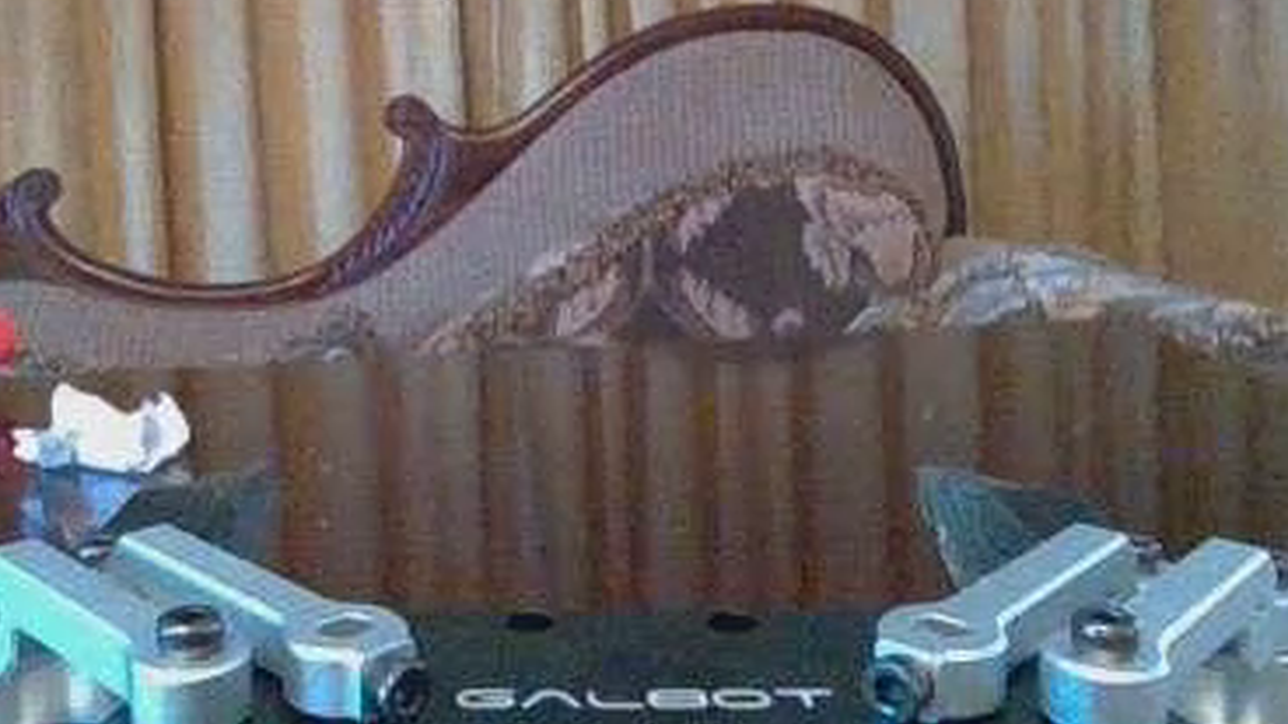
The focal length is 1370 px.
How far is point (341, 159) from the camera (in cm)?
255.9
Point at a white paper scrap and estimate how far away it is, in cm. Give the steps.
Location: (92, 431)
Edge pixels: (51, 426), (187, 437)
Size in pixels = √((187 - 51)² + (437 - 426)²) = 136 px
Real size ≈ 6.1 cm
Distance = focal length · real size / size in pixels = 1370 · 6.1 / 136 = 61.4 cm
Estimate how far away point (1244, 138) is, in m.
2.612
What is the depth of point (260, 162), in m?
2.552
